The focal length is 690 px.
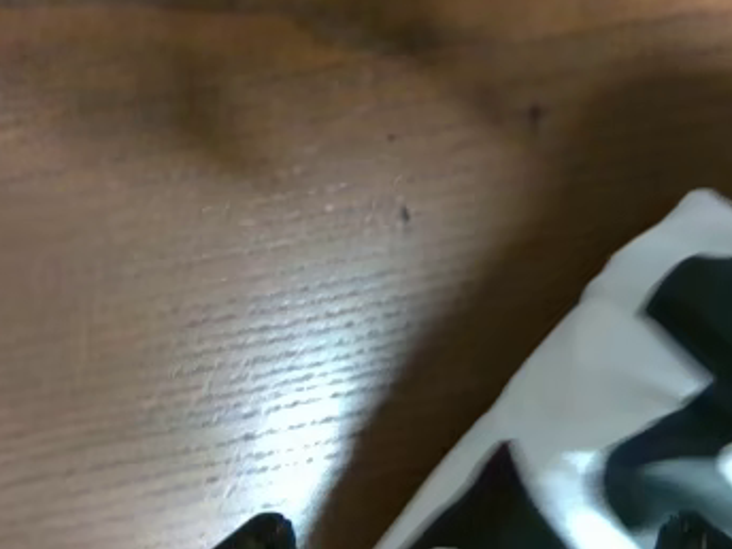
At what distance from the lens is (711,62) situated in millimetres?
155

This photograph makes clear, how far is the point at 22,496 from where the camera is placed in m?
0.170

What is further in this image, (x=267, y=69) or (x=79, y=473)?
(x=79, y=473)

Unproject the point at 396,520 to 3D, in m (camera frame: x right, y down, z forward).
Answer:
(0.008, 0.063, 0.175)

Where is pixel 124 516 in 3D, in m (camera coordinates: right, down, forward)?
(-0.056, 0.058, 0.173)

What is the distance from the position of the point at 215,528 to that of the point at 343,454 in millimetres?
36

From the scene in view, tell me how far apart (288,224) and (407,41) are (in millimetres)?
47

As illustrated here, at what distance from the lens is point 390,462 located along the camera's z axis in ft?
0.574

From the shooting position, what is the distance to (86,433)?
167 mm

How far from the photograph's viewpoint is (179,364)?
0.165 m

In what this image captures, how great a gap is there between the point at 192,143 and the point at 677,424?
11.8 cm

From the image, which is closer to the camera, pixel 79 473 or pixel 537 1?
pixel 537 1

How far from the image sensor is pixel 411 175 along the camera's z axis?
15.7cm

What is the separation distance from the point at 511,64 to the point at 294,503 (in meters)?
0.118

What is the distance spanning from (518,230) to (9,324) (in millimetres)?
113

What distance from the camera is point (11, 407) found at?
0.165 metres

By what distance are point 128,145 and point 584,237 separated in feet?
0.337

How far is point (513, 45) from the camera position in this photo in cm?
15.1

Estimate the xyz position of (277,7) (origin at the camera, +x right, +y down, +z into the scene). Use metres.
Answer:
(-0.017, -0.054, 0.147)

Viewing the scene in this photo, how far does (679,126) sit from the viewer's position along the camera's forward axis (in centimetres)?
15.8
